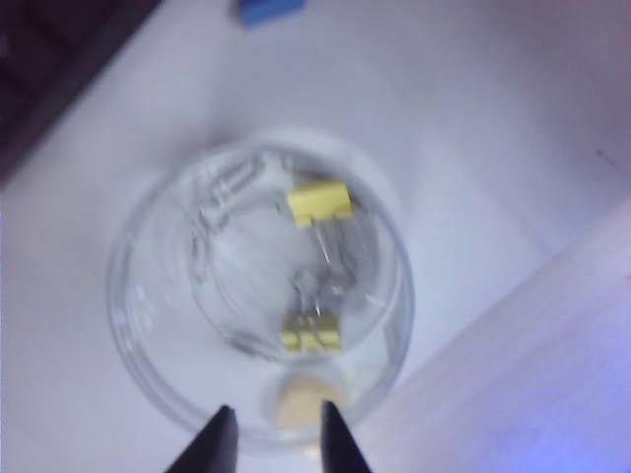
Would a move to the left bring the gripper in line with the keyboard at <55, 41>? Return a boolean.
True
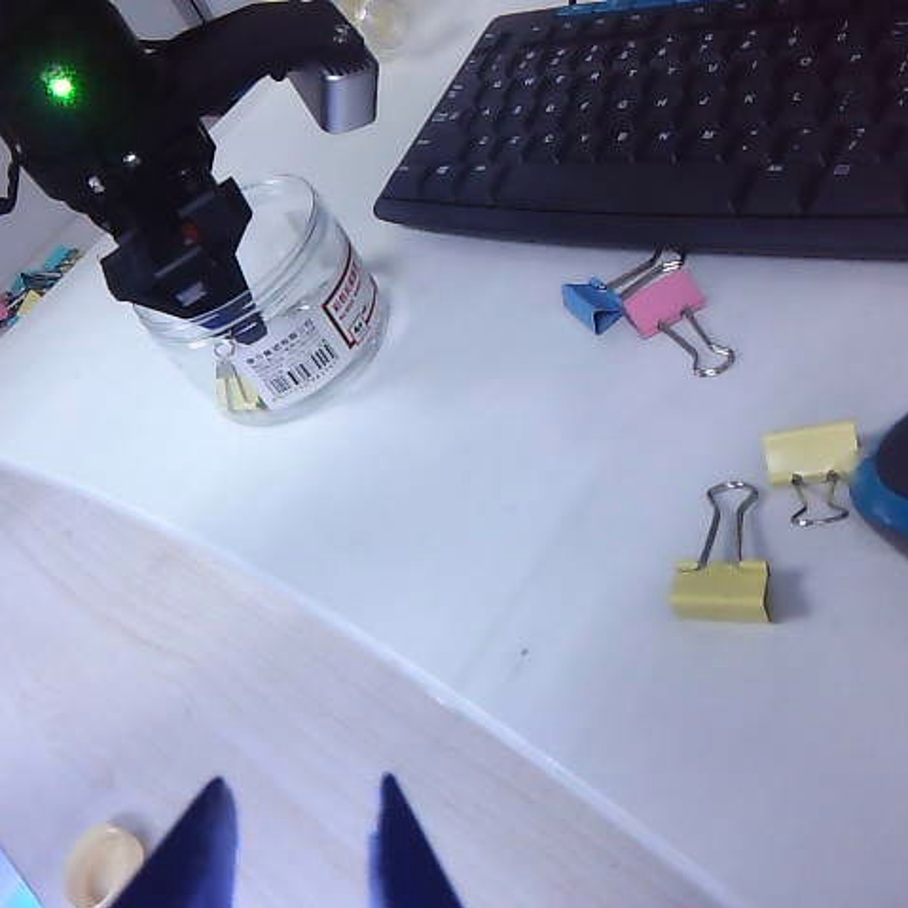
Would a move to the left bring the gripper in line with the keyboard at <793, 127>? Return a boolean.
False
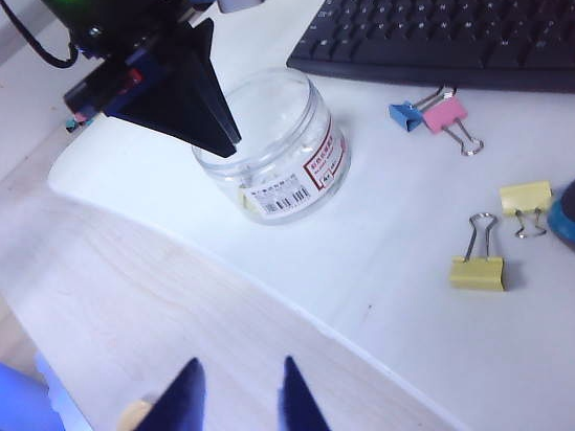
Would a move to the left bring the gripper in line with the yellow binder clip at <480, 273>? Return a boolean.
False
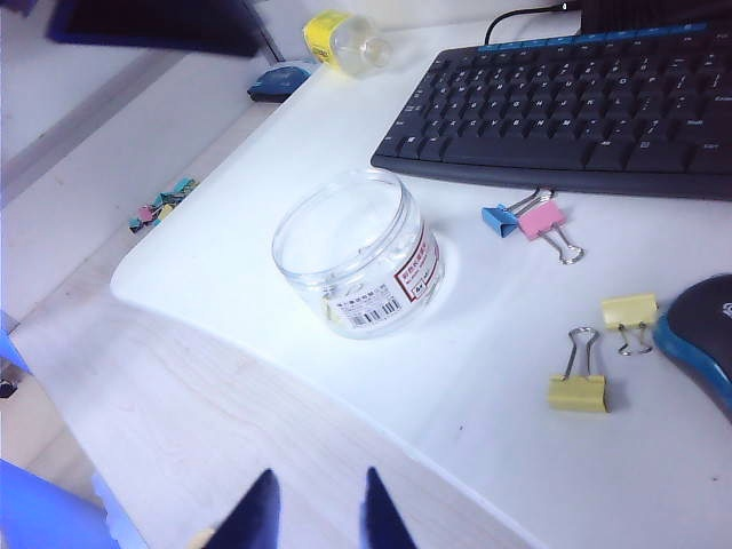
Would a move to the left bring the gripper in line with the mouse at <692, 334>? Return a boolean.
False
